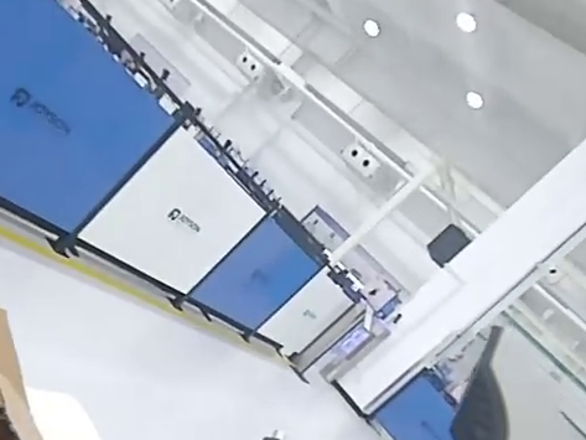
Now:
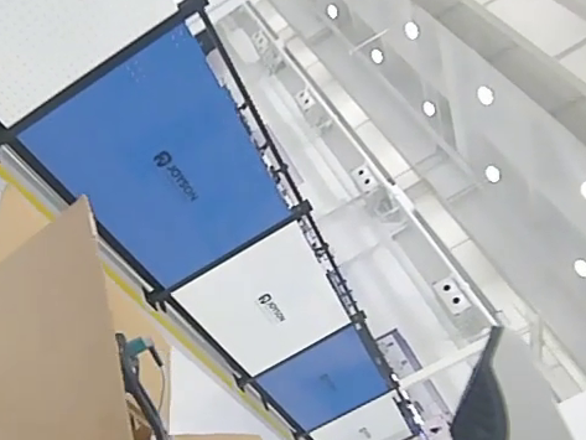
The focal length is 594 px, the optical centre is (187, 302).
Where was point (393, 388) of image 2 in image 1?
[325, 264]
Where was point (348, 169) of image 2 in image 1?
[231, 59]
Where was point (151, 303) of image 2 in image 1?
[60, 251]
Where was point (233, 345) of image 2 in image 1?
[157, 268]
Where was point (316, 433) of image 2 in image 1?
[263, 328]
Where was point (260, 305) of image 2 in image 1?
[172, 221]
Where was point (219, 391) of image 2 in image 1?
[157, 317]
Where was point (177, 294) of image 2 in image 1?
[84, 234]
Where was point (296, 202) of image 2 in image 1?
[176, 107]
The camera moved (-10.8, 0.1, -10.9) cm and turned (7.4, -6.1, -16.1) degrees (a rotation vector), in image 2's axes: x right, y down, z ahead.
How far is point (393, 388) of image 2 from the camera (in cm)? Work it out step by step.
Match in image 1: (325, 264)
Lens distortion: small
With the camera's turn undone = (325, 264) rotated by (-7.4, 6.1, 16.1) degrees = (388, 390)
Shift in x = 388 - 393 = -5 px, too small to triangulate
Depth: about 576.6 cm
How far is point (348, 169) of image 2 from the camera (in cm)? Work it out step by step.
Match in image 1: (231, 59)
Lens distortion: small
With the camera's turn undone = (231, 59) rotated by (-7.4, 6.1, 16.1) degrees = (346, 170)
Shift in x = 346 - 348 = -2 px, too small to triangulate
Depth: about 971.8 cm
